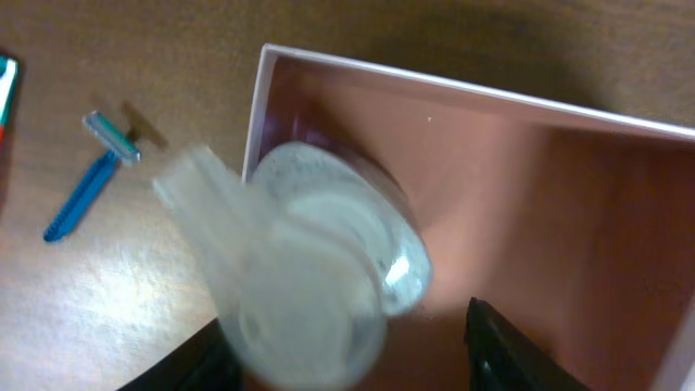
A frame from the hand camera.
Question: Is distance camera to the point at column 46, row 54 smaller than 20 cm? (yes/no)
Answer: no

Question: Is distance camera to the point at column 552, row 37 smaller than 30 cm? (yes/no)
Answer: yes

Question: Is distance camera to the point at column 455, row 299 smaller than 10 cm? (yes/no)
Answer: no

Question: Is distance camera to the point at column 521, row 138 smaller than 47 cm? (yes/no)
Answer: yes

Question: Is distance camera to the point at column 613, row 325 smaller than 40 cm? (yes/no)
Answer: yes

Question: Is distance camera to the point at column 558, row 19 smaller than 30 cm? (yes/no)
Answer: yes

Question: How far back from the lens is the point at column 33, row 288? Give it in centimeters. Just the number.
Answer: 29.5

